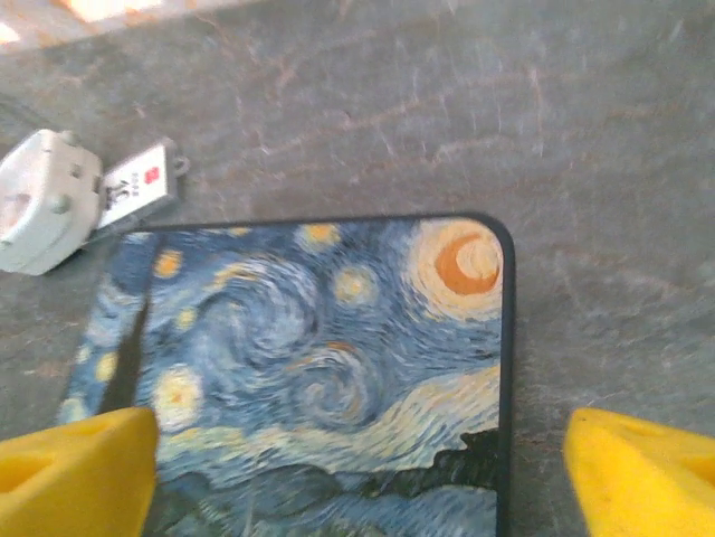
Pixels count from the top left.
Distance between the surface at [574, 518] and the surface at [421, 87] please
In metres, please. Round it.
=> That's roughly 0.23m.
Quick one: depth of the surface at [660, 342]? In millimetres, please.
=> Approximately 172mm.
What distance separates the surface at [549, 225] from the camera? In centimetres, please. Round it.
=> The surface at [549, 225] sits about 20cm away.
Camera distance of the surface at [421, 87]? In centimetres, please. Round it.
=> 26cm or so.
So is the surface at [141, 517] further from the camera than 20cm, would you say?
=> No.
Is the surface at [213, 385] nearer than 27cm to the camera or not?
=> Yes.
